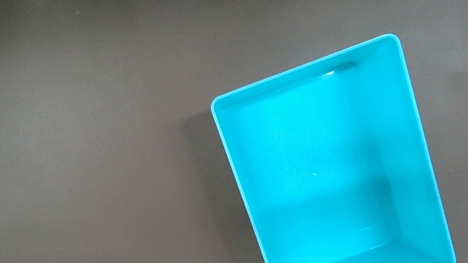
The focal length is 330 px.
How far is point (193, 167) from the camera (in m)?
0.519
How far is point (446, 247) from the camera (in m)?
0.419
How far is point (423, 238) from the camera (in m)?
0.466
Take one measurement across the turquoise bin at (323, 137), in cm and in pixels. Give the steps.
Physical size ≈ 25.8 cm
Edges: (246, 209), (427, 149)
Size in the image = √((427 - 246)² + (209 - 149)²) = 191 px
